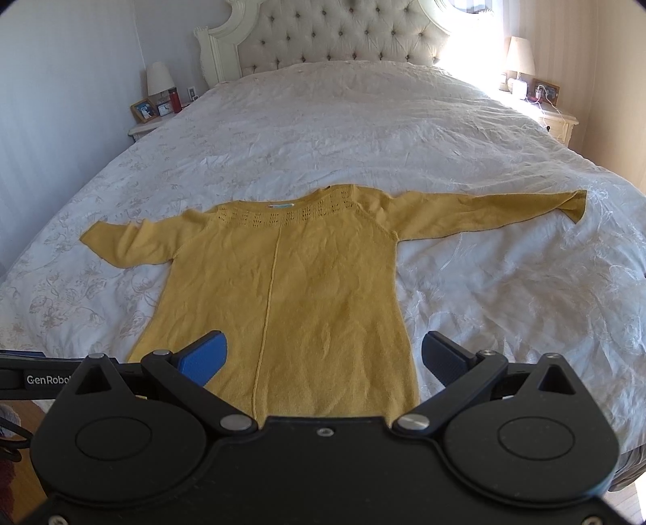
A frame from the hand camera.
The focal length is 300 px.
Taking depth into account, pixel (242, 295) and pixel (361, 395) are 24.5 cm apart.
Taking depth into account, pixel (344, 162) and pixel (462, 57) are 147.6 cm apart.
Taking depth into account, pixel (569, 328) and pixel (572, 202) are 25.6 cm apart.
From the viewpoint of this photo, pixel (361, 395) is 34.0 cm away.
